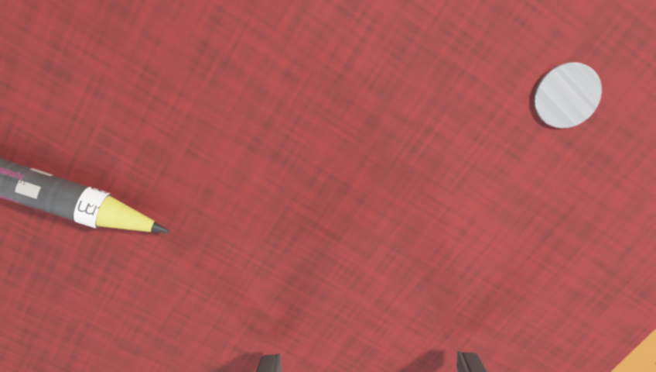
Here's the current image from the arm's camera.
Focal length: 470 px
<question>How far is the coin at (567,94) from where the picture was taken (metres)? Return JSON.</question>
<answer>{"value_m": 0.156}</answer>
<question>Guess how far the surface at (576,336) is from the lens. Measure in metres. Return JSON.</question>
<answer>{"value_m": 0.192}</answer>
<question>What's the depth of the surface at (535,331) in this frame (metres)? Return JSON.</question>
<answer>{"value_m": 0.191}</answer>
